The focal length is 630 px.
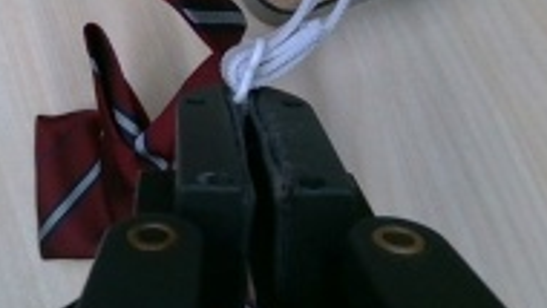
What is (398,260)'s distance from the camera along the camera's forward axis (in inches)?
2.79

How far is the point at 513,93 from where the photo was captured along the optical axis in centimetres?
28.8

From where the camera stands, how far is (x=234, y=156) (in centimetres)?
8.5

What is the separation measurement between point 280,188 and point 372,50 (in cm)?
21.1

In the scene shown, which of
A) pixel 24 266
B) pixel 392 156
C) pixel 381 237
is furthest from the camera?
pixel 392 156

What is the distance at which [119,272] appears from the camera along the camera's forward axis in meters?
0.064

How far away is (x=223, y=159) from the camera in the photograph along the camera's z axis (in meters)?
0.083

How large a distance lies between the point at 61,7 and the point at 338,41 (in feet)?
0.401

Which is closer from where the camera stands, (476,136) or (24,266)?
(24,266)

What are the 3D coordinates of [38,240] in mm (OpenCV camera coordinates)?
(-100, 37, 259)

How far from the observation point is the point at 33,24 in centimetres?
25.8

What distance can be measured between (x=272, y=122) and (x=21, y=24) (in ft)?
0.663

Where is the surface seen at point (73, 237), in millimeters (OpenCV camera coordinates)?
(-83, 35, 256)

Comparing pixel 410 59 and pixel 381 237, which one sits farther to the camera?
pixel 410 59

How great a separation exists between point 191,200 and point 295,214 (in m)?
0.012

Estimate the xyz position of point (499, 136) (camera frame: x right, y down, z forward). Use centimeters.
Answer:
(9.6, -0.8, 28.8)

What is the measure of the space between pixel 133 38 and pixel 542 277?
20.1cm

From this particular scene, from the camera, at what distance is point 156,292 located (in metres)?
0.062

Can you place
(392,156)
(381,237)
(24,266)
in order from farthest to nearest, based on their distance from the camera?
(392,156)
(24,266)
(381,237)

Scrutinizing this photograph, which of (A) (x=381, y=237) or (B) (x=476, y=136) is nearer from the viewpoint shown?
(A) (x=381, y=237)

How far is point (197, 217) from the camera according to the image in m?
0.077

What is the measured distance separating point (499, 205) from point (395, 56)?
7.7 centimetres

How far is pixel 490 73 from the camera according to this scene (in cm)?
28.7
